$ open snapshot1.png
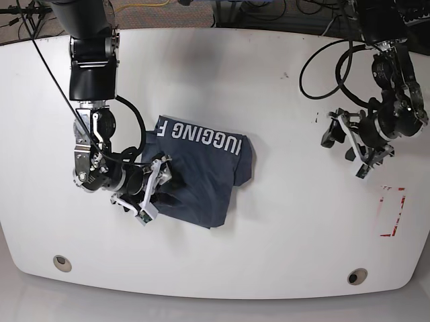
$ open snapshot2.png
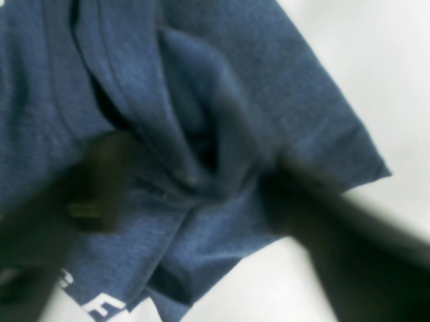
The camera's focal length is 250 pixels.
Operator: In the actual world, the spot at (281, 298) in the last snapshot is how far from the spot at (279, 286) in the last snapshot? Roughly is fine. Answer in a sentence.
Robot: The spot at (281, 298) in the last snapshot and the spot at (279, 286) in the last snapshot sit about 9 mm from each other.
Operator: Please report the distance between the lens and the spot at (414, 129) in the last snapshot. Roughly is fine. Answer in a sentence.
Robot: Relative to the camera, the spot at (414, 129) in the last snapshot sits at a depth of 204 mm.
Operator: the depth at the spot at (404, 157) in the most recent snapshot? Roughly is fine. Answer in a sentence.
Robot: The camera sees the spot at (404, 157) in the most recent snapshot at a depth of 203 mm.
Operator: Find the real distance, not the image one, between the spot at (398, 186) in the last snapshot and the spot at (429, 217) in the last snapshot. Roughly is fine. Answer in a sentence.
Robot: The Euclidean distance from the spot at (398, 186) in the last snapshot to the spot at (429, 217) in the last snapshot measures 33 mm.
